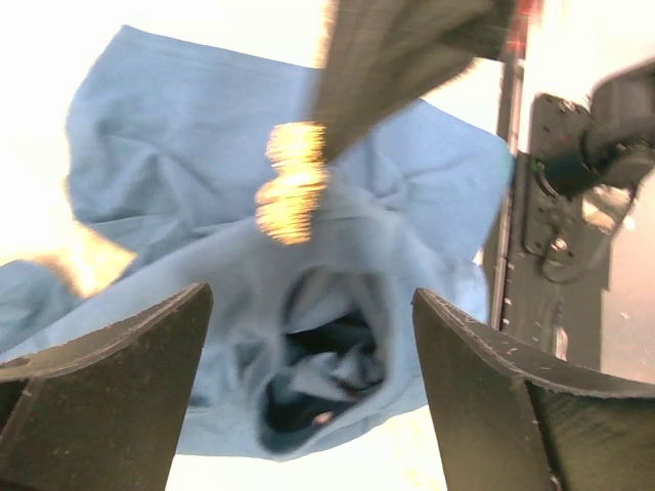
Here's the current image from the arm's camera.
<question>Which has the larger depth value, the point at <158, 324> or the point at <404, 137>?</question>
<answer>the point at <404, 137></answer>
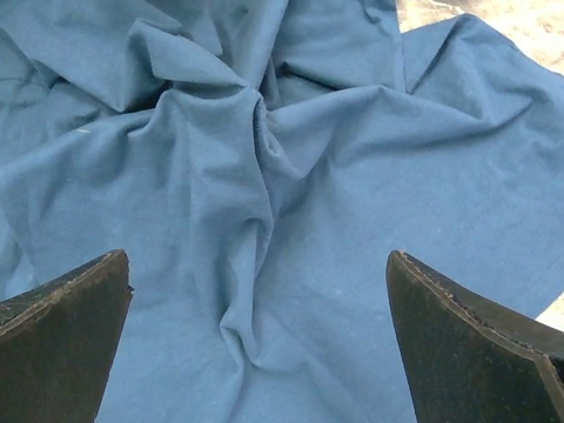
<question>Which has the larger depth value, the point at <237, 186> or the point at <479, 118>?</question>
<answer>the point at <479, 118></answer>
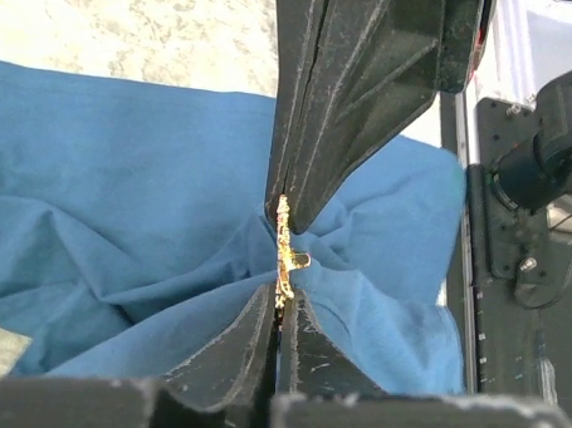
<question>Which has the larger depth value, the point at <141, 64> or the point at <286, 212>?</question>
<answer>the point at <141, 64></answer>
